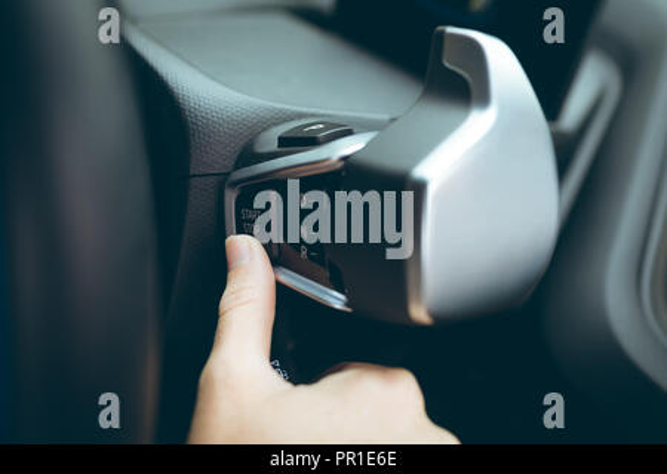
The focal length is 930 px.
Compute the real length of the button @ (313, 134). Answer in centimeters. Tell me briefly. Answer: The length of the button @ (313, 134) is about 3.4 cm.
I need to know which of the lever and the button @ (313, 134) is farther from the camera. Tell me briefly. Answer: Of the two, the lever and the button @ (313, 134), the farther is the button.
